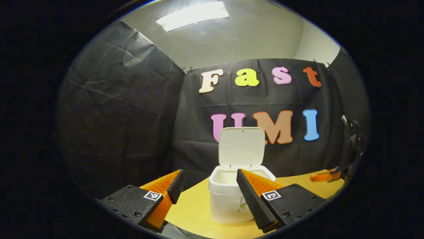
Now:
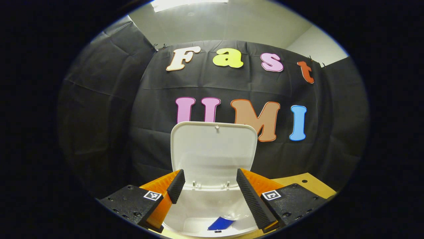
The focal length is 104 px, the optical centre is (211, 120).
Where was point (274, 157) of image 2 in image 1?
[292, 156]
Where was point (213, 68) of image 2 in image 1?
[236, 88]
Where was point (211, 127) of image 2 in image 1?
[240, 130]
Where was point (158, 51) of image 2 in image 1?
[186, 74]
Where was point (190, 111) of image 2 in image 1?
[223, 124]
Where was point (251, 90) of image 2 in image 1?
[268, 103]
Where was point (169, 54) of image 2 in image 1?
[197, 77]
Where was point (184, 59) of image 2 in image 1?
[212, 82]
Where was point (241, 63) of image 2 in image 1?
[258, 81]
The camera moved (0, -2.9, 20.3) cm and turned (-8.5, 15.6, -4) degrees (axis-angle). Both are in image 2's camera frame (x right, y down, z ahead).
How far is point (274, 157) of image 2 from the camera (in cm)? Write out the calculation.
Same point in image 1: (292, 156)
Lens distortion: too large to triangulate
Estimated depth ≈ 59.7 cm
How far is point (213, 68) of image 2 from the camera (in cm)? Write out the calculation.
Same point in image 1: (236, 88)
Lens distortion: too large to triangulate
Estimated depth ≈ 66.3 cm
